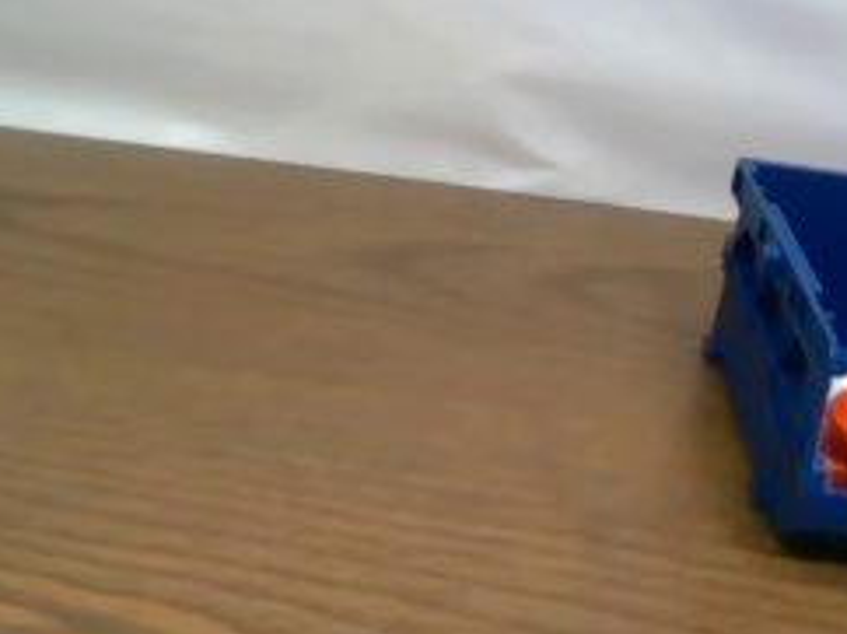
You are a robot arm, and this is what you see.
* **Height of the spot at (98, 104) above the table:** 2.0 cm
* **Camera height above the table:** 24.5 cm
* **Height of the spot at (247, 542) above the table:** 0.0 cm
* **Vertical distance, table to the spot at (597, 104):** 5.7 cm
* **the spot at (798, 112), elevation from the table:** 6.7 cm
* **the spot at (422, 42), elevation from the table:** 7.6 cm
